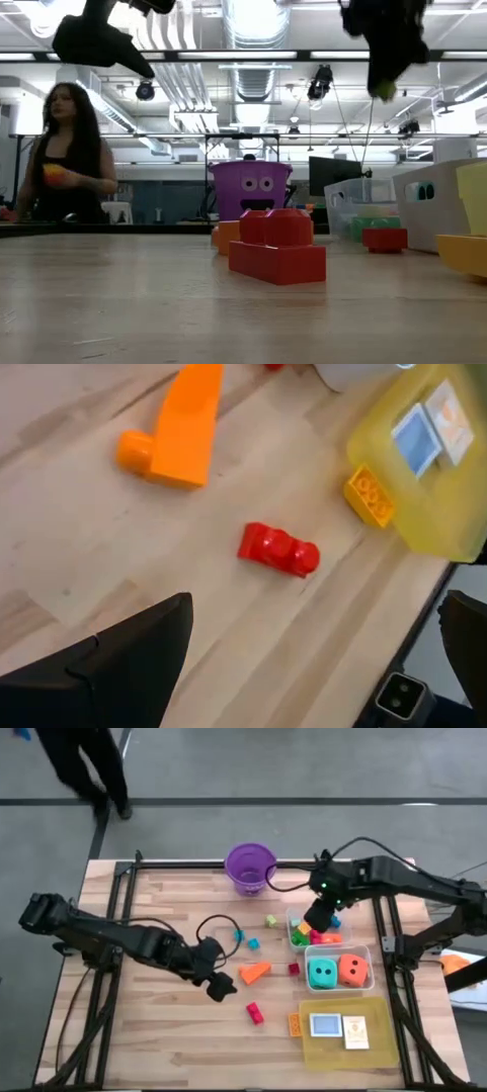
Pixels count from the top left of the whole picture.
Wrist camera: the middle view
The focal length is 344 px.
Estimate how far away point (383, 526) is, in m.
0.355
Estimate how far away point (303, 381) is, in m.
0.329
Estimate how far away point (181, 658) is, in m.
0.098
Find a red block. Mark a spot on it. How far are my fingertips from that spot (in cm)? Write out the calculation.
Where the fingertips would meet: at (315, 605), depth ≈ 11.0 cm
Red block: at (278, 550), depth ≈ 27.0 cm
Forward = object depth - fingertip depth = 27.0 - 11.0 = 16.0 cm
Right of the fingertips ≈ -1.5 cm
Down from the fingertips ≈ -1.5 cm
Total distance = √(forward² + right² + down²) = √(16.0² + (-1.5)² + (-1.5)²) = 16.1 cm
